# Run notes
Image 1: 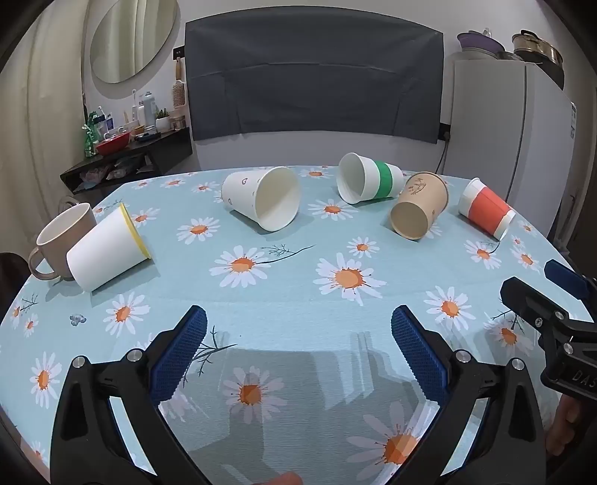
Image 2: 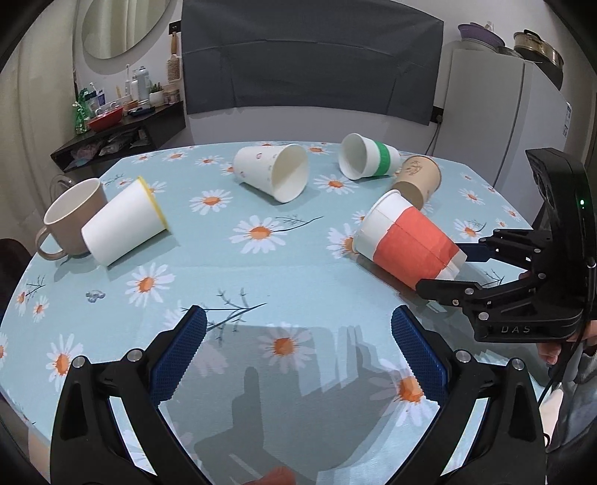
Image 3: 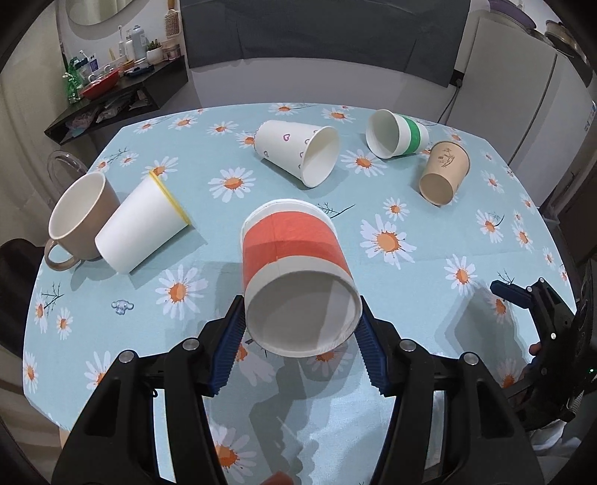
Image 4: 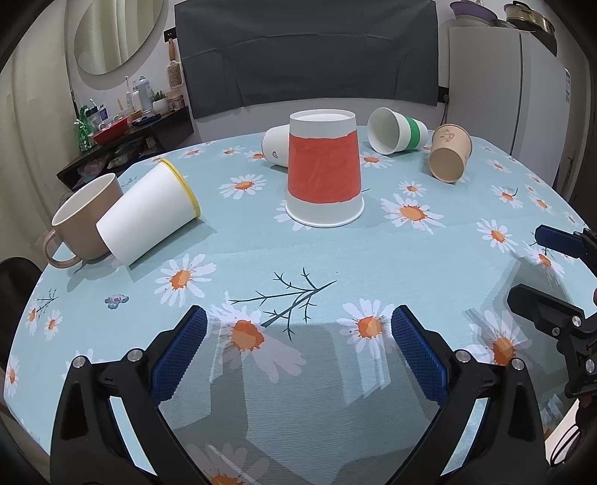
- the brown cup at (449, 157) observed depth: 22.7 cm
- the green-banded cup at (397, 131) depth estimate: 29.3 cm
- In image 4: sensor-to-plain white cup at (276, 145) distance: 26.1 cm
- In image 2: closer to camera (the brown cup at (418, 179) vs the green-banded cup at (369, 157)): the brown cup
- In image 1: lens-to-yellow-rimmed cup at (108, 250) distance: 17.1 cm
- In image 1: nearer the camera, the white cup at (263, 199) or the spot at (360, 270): the spot at (360, 270)
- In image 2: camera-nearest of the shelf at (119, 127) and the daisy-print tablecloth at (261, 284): the daisy-print tablecloth
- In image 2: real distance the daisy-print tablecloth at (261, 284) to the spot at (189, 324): 10.8 cm
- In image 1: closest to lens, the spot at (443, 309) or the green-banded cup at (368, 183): the spot at (443, 309)
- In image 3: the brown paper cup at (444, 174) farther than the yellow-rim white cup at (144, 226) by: 6.0 cm
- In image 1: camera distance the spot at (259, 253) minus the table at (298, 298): 4.8 cm
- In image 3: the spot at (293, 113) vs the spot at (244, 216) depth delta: 14.0 cm
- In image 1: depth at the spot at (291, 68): 73.2 cm
